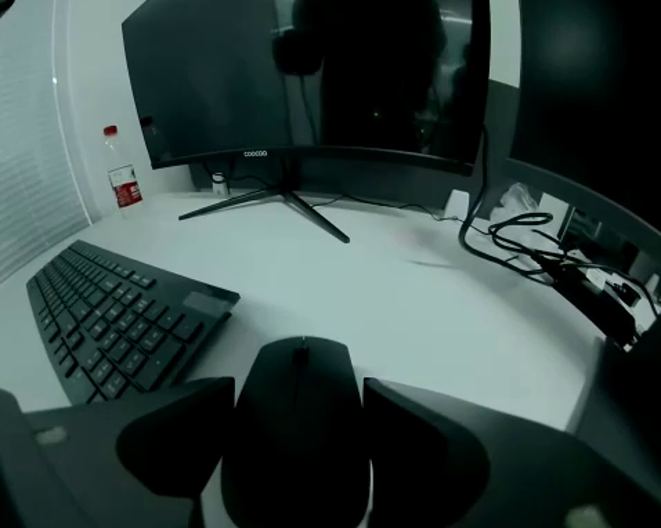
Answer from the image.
<question>I'd like the distance from the camera to pixel (132,123). I need it in centimeters. Answer in JSON.</question>
<answer>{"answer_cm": 43.2}</answer>
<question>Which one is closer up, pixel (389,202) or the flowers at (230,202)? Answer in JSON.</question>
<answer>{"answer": null}</answer>
<question>From this vantage point, how far off is the black keyboard at (112,315)? I need it in centimeters. Answer in JSON.</question>
<answer>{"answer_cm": 11.3}</answer>
